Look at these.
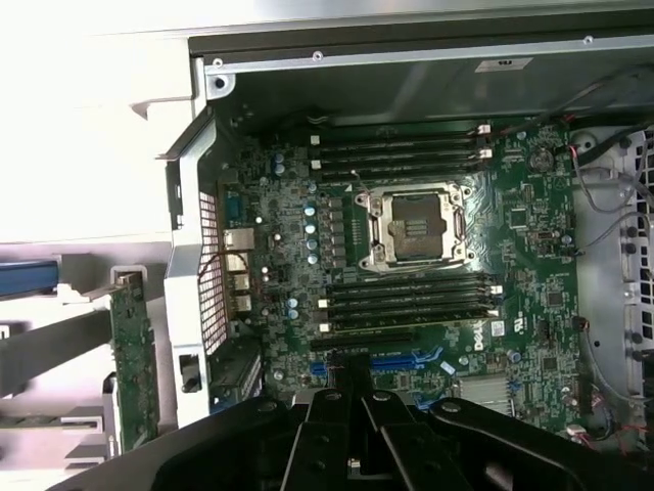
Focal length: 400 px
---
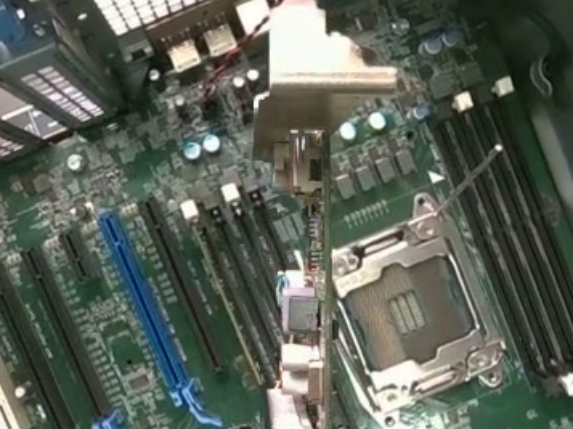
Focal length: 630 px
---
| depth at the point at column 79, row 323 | 30 centimeters |
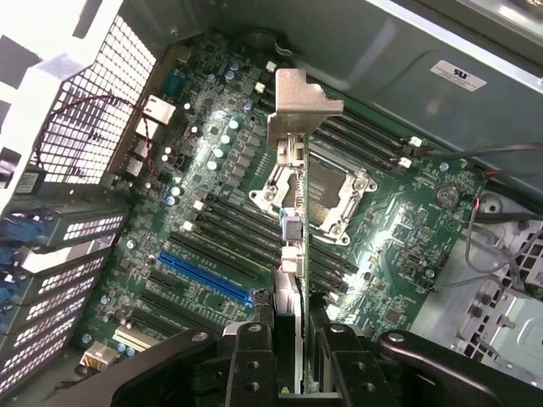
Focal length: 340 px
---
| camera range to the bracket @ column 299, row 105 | 12 centimeters |
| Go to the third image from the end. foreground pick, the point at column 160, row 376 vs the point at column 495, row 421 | the point at column 495, row 421 |
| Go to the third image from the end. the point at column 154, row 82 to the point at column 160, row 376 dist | 27 centimeters |
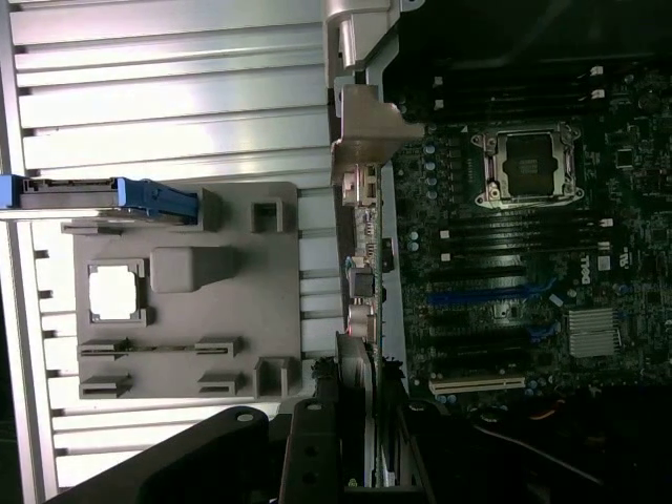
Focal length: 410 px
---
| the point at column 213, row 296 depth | 40 centimeters |
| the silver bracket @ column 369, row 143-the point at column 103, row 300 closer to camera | the silver bracket @ column 369, row 143 |
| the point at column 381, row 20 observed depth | 23 centimeters |
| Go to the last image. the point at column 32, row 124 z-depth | 40 centimeters |
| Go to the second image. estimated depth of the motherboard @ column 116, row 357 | 30 centimeters |
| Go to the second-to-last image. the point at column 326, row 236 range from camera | 31 centimeters |
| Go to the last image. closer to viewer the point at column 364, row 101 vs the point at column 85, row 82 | the point at column 364, row 101 |
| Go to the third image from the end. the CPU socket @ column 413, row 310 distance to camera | 31 centimeters |
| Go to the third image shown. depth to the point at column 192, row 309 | 31 centimeters |
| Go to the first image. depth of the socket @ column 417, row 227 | 35 centimeters |
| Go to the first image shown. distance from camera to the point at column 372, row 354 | 35 centimeters |
